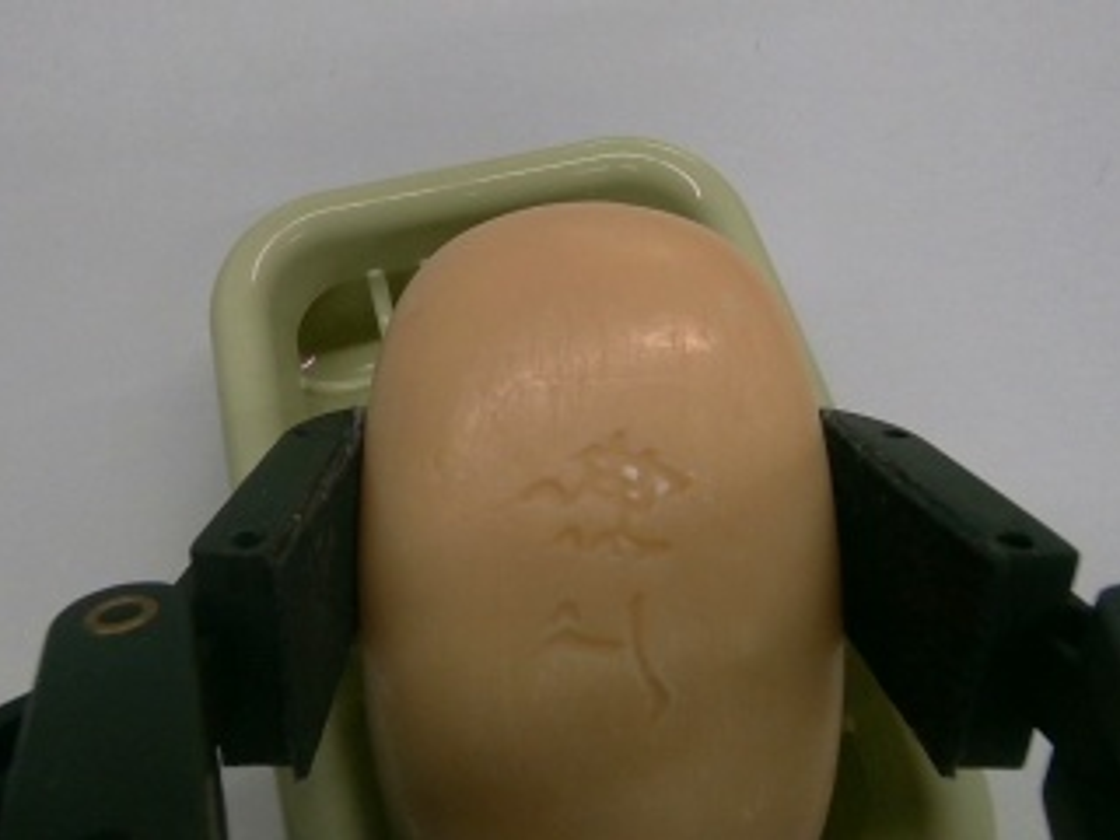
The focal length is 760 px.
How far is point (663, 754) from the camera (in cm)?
7.2
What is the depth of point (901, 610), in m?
0.077
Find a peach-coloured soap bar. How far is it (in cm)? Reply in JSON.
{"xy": [600, 600], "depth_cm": 7.3}
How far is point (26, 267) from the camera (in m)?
0.146
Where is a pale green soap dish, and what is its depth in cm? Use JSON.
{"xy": [323, 264], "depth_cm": 11.9}
